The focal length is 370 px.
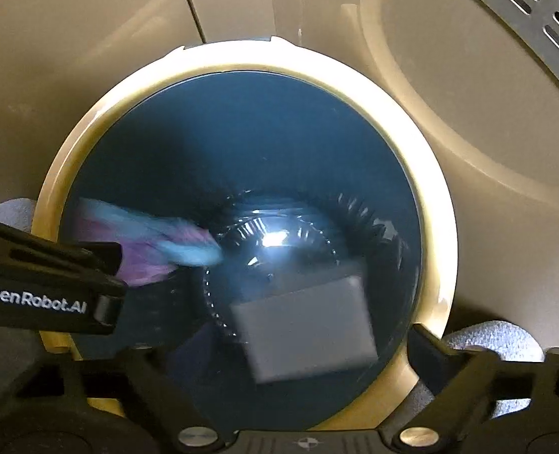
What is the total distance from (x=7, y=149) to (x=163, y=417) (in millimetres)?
277

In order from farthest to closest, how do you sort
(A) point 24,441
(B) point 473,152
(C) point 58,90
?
1. (C) point 58,90
2. (B) point 473,152
3. (A) point 24,441

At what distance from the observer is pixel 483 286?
21.9 centimetres

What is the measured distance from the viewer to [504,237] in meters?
0.17

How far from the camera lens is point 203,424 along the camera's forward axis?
0.202 ft

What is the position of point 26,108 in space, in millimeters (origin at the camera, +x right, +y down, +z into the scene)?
(-187, -87, 220)

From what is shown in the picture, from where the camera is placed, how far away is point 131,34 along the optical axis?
229 mm

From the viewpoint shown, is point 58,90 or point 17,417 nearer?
point 17,417

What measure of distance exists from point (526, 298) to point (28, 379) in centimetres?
23.0

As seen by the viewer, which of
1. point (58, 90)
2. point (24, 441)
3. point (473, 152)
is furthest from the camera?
point (58, 90)

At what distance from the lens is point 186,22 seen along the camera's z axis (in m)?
0.25

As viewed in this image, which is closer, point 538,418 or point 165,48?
point 538,418

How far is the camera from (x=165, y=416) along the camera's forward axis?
2.48 inches

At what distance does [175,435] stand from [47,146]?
29.1 centimetres

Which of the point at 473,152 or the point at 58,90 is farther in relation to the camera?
the point at 58,90

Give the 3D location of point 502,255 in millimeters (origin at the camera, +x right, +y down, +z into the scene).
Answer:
(124, 15, 183)

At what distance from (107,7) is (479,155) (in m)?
0.24

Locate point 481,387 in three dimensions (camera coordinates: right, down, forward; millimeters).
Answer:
(44, 35, 68)

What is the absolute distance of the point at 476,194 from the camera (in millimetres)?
179

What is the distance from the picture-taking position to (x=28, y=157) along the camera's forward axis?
0.847 ft

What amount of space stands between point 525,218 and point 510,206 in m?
0.01

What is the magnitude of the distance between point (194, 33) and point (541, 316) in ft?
1.02

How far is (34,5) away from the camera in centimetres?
15.8
